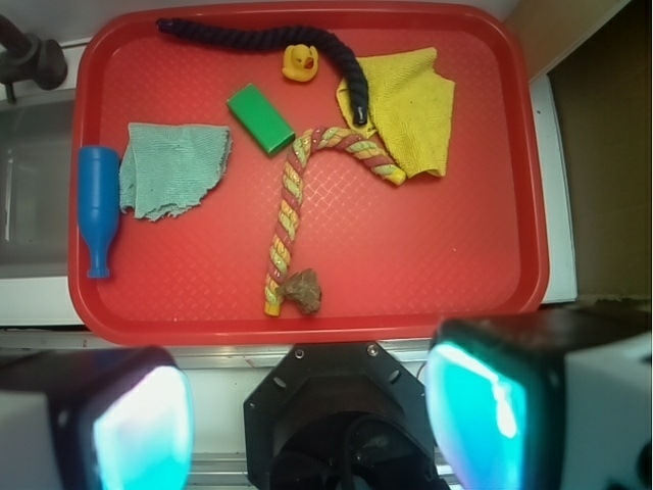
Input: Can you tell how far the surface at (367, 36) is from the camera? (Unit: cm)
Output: around 30.5 cm
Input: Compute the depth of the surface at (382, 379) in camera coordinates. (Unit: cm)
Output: around 26.9 cm
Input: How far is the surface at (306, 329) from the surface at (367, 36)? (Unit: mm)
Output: around 271 mm
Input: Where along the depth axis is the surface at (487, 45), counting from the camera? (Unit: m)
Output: around 0.310 m
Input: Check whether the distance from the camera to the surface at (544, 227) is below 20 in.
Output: yes
